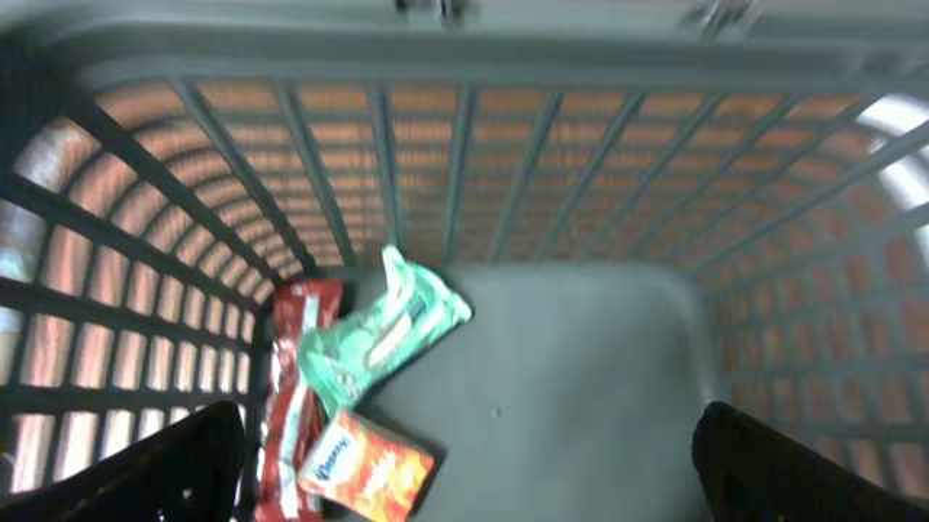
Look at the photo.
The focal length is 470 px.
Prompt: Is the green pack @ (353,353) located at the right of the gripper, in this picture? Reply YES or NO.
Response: NO.

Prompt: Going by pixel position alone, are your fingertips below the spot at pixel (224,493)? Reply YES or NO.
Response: NO.

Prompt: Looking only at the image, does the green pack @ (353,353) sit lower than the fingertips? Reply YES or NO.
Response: NO.

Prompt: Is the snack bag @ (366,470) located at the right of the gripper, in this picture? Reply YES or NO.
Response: NO.

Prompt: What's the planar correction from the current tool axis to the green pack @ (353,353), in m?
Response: 0.077 m to the left / 0.124 m down.

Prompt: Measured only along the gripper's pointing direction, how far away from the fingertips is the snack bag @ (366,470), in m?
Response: 0.143 m.

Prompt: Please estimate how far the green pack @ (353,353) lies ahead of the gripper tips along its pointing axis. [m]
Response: 0.189 m.

